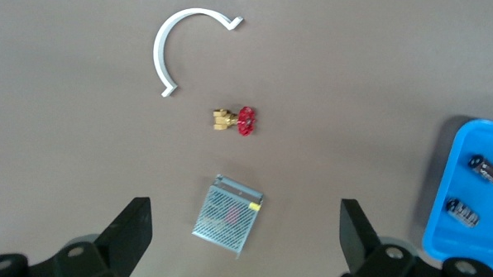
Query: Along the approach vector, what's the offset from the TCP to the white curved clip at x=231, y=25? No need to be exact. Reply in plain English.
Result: The forward offset of the white curved clip at x=231, y=25 from the gripper's fingertips along the gripper's axis is 0.40 m.
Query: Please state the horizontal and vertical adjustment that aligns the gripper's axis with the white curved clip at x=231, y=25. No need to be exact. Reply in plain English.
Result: In the gripper frame, pointing the fingers straight at the white curved clip at x=231, y=25 calls for a shift of 0.05 m left and 0.15 m up.
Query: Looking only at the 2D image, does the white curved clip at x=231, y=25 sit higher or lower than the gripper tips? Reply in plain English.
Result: The white curved clip at x=231, y=25 is higher in the 2D image.
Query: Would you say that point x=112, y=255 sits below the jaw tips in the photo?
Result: Yes.
